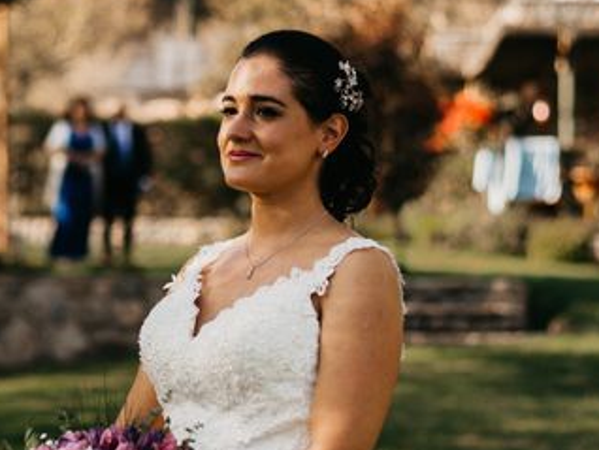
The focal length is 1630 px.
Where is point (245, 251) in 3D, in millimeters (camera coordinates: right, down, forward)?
(-109, 53, 3313)

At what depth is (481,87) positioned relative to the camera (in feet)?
106

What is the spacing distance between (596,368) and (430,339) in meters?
2.62

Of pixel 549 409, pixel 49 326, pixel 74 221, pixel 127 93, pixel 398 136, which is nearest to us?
pixel 549 409

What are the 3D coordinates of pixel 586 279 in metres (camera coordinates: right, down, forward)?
(3.06, 0.58, 17.47)

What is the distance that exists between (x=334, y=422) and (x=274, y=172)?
0.51 metres

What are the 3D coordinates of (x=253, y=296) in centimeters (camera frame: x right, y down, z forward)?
(-9, 14, 312)

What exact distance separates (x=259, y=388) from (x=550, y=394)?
30.4ft

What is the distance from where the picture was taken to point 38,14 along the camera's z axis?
154 ft

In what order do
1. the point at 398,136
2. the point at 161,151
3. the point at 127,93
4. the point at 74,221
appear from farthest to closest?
the point at 127,93 > the point at 161,151 > the point at 398,136 > the point at 74,221

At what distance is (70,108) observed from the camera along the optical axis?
18003mm

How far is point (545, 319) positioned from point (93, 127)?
5.71 metres

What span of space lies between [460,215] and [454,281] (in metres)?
9.41

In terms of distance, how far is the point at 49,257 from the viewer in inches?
739

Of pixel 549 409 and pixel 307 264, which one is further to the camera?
pixel 549 409

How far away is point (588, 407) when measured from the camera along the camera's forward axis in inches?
452

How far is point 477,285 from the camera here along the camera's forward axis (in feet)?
52.5

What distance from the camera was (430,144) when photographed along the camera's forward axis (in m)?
22.0

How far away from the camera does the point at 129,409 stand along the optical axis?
134 inches

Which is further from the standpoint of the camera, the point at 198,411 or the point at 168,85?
the point at 168,85

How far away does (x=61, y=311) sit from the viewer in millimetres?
15222

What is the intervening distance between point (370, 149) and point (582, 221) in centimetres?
2066

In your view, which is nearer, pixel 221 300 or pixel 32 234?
pixel 221 300
